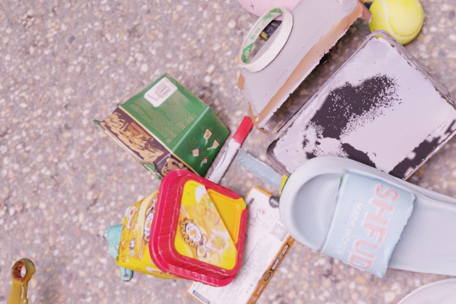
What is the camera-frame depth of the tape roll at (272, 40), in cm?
73.4
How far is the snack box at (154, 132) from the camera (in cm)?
74.9
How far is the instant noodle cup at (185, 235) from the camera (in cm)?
69.6
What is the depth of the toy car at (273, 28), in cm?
77.6
